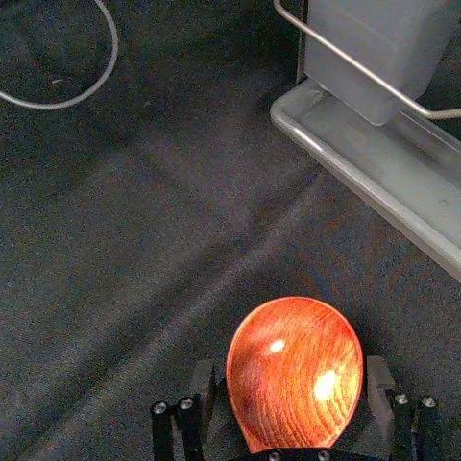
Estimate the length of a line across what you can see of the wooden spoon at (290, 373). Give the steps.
True size: about 6.2 cm
Edge pixels: (226, 378), (362, 368)
Apparent size = sqrt((362 - 226)^2 + (378 - 368)^2) = 136 px
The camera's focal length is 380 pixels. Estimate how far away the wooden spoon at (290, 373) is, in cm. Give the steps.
Distance = focal length * true size / apparent size = 380 * 6.2 / 136 = 17.3 cm
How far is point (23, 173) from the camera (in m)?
0.23
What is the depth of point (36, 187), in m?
0.23
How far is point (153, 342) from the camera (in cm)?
19.1
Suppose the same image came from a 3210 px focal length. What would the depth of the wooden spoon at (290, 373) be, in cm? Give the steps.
Distance = focal length * true size / apparent size = 3210 * 6.2 / 136 = 146.3 cm
